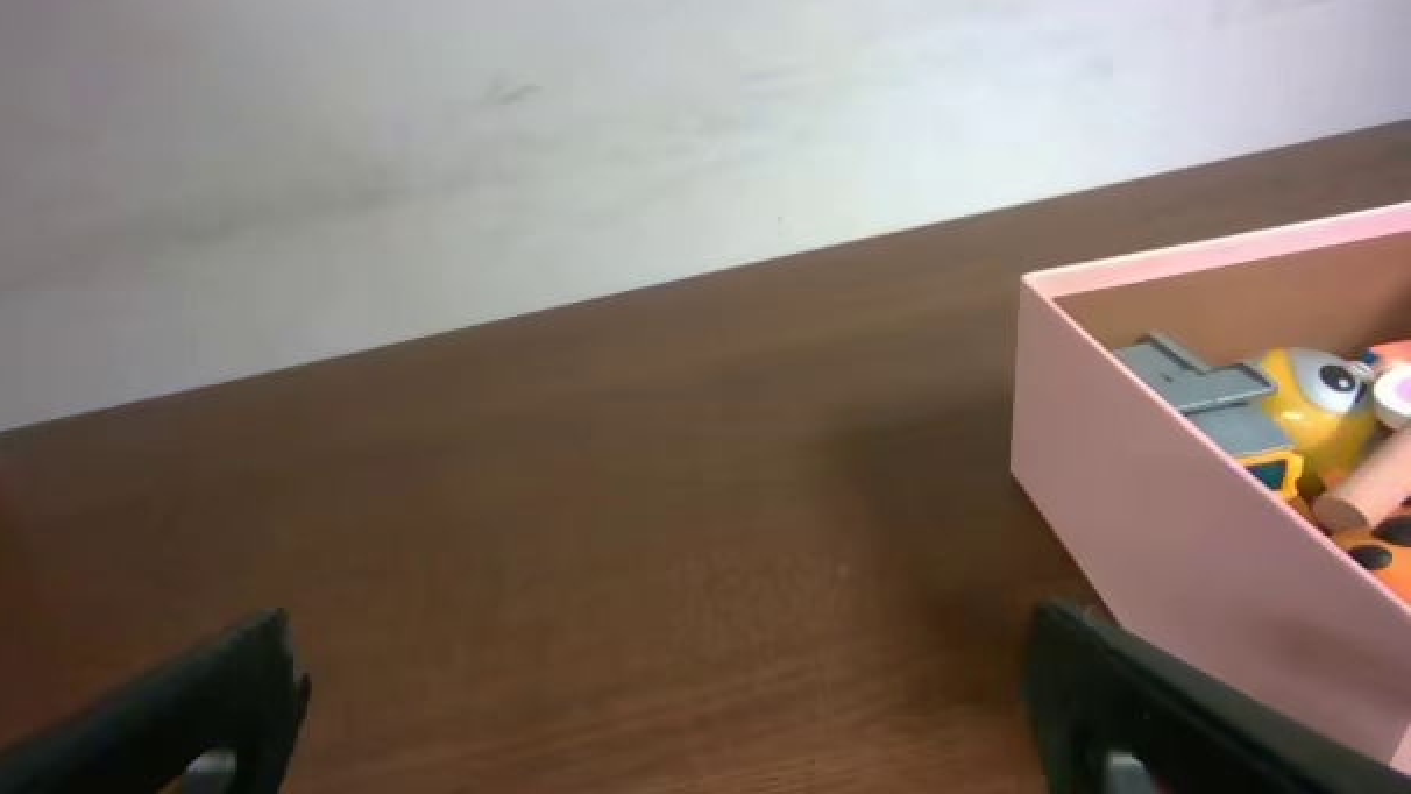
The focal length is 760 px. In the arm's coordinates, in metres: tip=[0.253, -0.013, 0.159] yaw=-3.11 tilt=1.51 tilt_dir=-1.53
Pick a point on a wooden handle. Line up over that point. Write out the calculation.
Wooden handle: at (1367, 499)
Going straight down, the gripper lands: below the image
Gap right in the image: about 0.205 m
Gap up in the image: about 0.123 m
Image right, in the arm's axes = (cos(yaw), sin(yaw)) = (cos(-3.11), sin(-3.11)) = (-1.000, -0.032)
Image up, in the arm's axes = (-sin(yaw), cos(yaw)) = (0.032, -1.000)
Move = gap right * image right + gap up * image up = 0.205 * (-1.000, -0.032) + 0.123 * (0.032, -1.000) = (-0.201, -0.130) m
Target = tip + move = (0.253, -0.013) + (-0.201, -0.130) = (0.052, -0.143) m
Length of the move = sqrt((-0.201)^2 + (-0.130)^2) = 0.239 m
Lined up before the move (within 0.02 m)? 0.239 >= 0.02, so no
